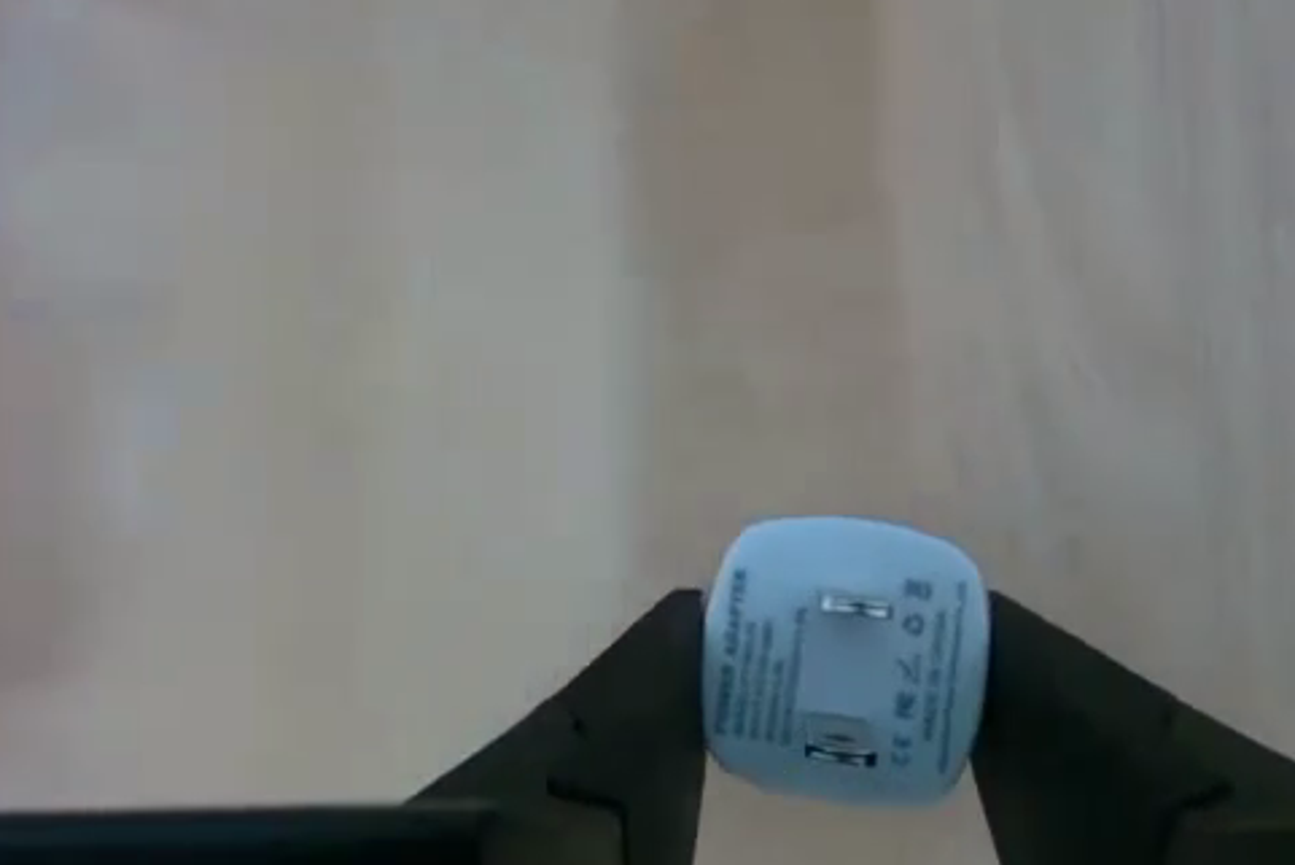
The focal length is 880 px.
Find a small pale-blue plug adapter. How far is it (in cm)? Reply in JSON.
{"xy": [846, 653], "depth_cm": 8.8}
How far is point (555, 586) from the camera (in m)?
0.146
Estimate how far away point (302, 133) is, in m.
0.168
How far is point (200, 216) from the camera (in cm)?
17.0
